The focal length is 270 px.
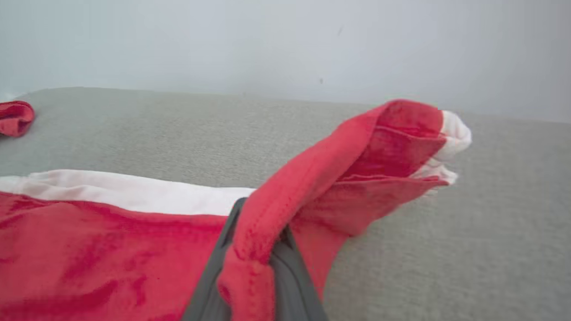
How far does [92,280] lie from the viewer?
0.135 m

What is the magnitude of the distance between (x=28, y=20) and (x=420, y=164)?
97.5 centimetres

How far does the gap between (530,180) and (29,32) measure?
1063mm

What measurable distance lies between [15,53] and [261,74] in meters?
0.784

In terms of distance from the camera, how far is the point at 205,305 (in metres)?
0.057

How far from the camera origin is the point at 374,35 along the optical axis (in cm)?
49.8

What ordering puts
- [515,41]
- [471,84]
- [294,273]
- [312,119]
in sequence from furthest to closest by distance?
[471,84]
[515,41]
[312,119]
[294,273]

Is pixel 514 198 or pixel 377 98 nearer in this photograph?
pixel 514 198

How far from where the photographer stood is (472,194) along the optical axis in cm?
20.0

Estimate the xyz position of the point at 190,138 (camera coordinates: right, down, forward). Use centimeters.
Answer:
(-9.8, -2.2, 27.2)

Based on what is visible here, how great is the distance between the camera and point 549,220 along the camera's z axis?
0.597 feet

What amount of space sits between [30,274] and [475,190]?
0.960 feet

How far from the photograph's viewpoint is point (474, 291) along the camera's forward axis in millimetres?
147

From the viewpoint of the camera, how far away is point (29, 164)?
0.258m

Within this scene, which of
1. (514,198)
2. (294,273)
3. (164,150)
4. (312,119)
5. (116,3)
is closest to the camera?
(294,273)

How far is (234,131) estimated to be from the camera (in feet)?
0.916

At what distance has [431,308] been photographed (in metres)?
0.142

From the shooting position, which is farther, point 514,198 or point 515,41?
point 515,41

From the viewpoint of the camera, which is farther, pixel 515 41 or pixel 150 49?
pixel 150 49

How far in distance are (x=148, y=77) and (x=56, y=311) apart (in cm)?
67.2

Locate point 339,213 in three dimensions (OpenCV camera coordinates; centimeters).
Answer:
(2.9, 2.9, 14.7)

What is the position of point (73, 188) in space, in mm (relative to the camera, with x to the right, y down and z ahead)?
(-153, 19, 179)

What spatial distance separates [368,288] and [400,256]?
0.030 meters
